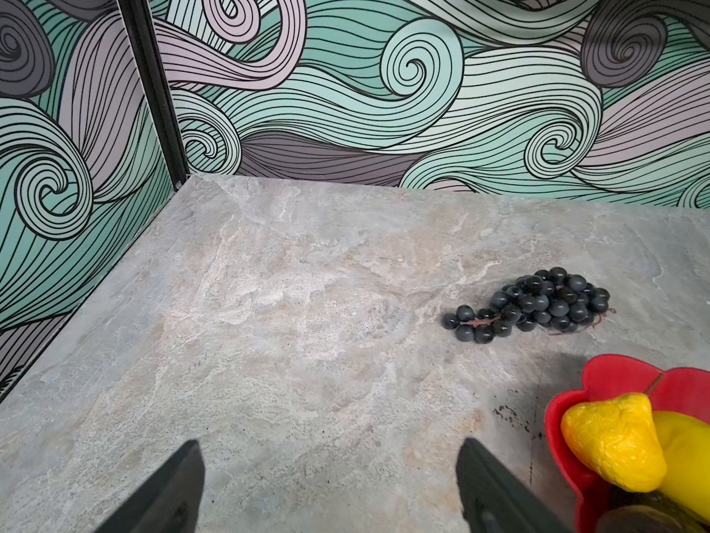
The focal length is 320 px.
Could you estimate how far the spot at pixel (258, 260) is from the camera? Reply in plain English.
The depth is 43.7 cm.
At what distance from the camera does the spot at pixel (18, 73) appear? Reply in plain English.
31.5 cm.
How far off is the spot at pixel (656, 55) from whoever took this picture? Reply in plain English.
About 53.6 cm.
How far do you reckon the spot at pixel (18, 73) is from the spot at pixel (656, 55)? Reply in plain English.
Estimated: 86.5 cm.
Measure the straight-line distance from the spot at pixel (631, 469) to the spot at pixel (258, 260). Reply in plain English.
That's roughly 40.7 cm.
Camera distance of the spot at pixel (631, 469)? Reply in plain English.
Around 22.2 cm.
